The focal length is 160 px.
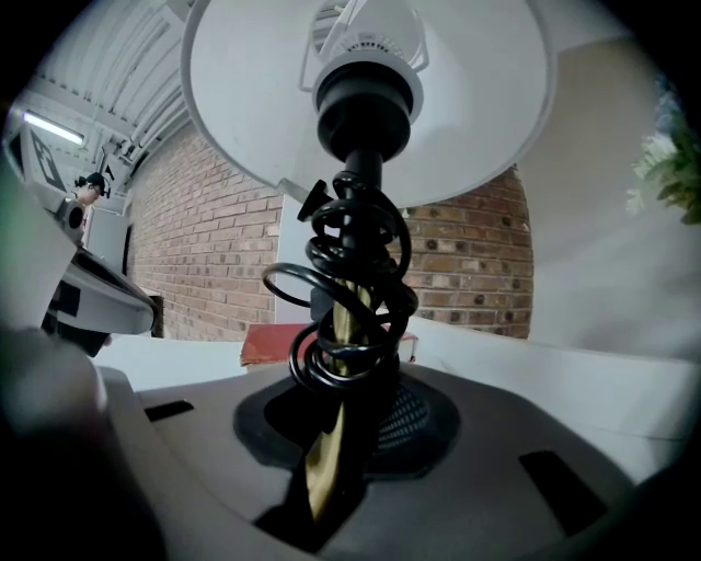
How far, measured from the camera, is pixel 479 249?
486 millimetres

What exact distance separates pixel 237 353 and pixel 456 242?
66.5 cm

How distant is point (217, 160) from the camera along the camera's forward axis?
0.708 meters

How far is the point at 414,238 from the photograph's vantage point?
0.525 meters

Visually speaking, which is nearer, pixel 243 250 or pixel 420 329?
pixel 420 329

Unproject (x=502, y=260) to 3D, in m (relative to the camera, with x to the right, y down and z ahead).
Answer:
(0.537, -0.062, 0.469)

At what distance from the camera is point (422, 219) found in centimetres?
52.1

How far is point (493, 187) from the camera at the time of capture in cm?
47.4

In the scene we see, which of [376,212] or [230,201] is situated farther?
[230,201]

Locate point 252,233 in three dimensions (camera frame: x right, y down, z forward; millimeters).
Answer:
(-422, -186, 634)

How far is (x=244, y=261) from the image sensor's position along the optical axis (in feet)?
2.091

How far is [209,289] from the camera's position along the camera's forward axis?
0.674m

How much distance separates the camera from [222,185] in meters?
0.684

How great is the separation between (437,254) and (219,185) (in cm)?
109.9

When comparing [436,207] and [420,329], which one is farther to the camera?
[436,207]

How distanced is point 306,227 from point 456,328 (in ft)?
1.132

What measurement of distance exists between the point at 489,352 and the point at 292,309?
0.348 metres
